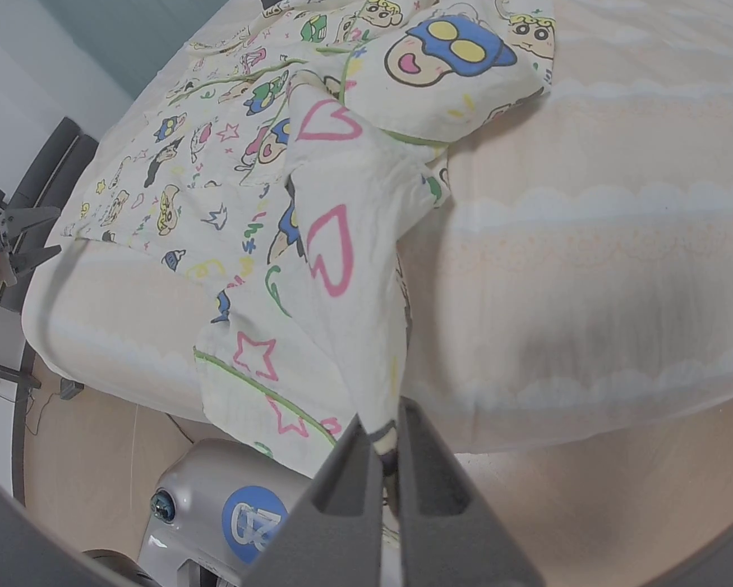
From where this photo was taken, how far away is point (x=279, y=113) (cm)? About 17.7 centimeters.
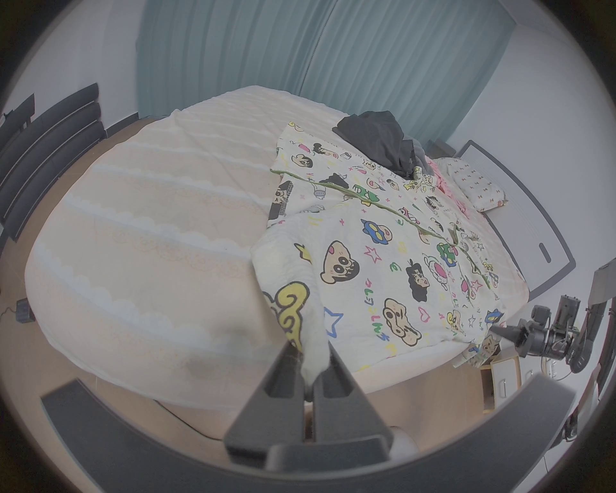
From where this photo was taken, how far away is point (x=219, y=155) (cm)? About 22.2 centimeters.
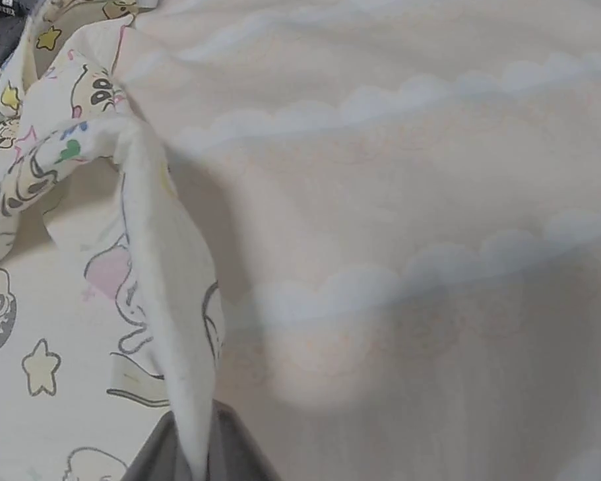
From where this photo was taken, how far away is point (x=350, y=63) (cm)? About 15.8 centimeters.
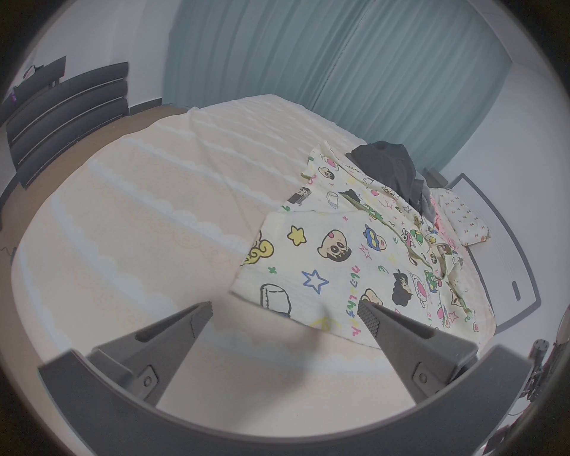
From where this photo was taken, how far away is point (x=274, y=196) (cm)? About 20.6 centimeters.
